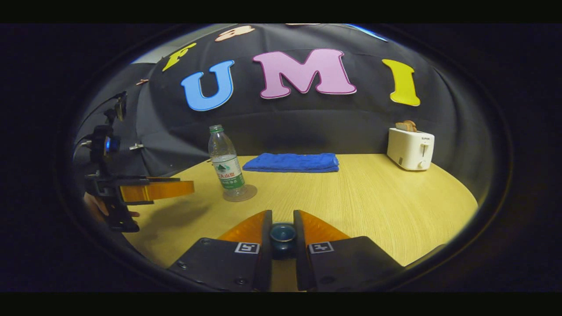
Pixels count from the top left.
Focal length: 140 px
### Of the small dark knob at pixel (x=282, y=232) and the folded blue towel at pixel (x=292, y=162), which sits deeper in the scene?
the folded blue towel

### Looking at this photo, is the point at (x=351, y=180) farther from the camera than the point at (x=319, y=148)? Answer yes or no.
no

### i need the depth for the point at (x=267, y=188)
approximately 402 mm

